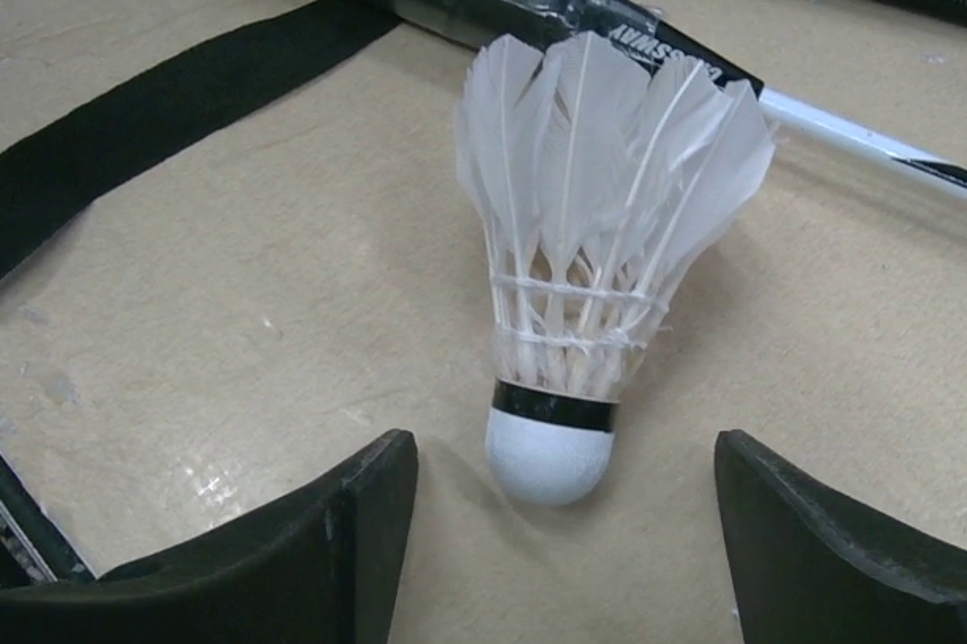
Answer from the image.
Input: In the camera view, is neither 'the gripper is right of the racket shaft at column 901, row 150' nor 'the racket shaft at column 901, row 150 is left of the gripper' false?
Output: No
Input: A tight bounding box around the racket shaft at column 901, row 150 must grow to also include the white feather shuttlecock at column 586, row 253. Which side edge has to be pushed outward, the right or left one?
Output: Left
